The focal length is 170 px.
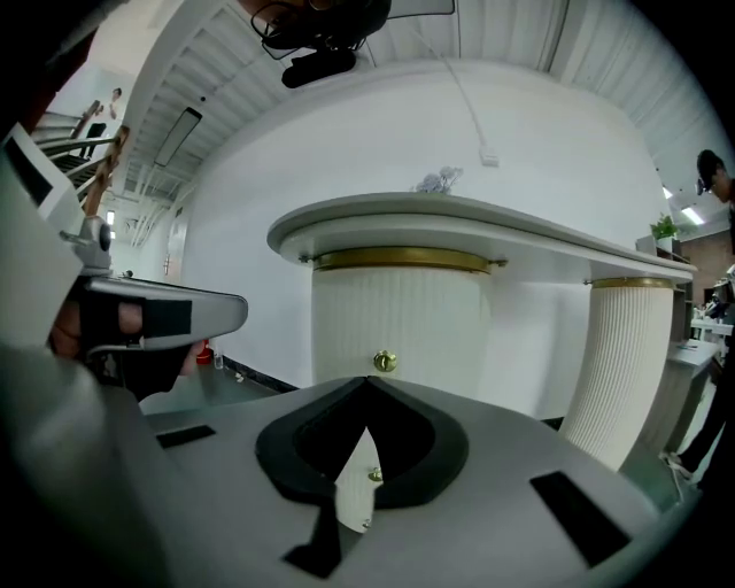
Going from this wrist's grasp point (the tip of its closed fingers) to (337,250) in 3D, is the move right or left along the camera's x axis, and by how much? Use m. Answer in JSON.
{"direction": "left", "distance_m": 0.040}

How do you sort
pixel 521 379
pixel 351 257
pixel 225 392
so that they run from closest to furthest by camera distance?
pixel 351 257
pixel 521 379
pixel 225 392

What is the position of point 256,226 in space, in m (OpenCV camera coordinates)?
(-0.787, -0.453, 1.065)

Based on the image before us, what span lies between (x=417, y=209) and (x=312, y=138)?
1.355 metres

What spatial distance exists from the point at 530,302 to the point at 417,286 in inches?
27.94

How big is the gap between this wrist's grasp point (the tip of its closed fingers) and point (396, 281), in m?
0.145

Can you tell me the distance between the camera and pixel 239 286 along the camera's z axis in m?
1.106

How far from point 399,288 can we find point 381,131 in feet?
3.601

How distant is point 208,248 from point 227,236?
391mm

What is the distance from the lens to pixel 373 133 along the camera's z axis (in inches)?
32.30

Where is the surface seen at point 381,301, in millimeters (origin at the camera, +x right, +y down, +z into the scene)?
(18, 14, 233)

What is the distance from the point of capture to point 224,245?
1200 mm

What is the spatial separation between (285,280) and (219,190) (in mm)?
1481

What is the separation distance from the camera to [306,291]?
906mm

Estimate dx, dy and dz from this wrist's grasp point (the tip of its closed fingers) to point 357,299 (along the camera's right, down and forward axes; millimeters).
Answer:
(-8, -41, 138)

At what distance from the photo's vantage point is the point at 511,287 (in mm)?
603

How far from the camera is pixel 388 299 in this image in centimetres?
23.1

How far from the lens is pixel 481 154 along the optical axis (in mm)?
631

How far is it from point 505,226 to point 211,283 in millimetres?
1905

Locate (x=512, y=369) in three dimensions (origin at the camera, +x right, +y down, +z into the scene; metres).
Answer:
(0.622, 0.337, 0.584)

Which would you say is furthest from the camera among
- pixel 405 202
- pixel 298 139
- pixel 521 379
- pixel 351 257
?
pixel 298 139

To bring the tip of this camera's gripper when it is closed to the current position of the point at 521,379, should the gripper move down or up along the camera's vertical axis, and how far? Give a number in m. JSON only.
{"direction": "down", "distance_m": 0.337}

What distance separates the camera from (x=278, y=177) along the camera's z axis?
40.45 inches

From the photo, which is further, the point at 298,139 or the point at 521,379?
the point at 298,139

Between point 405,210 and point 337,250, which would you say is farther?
point 337,250

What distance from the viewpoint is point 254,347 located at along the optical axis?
1.046m

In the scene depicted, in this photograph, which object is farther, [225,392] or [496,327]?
[225,392]
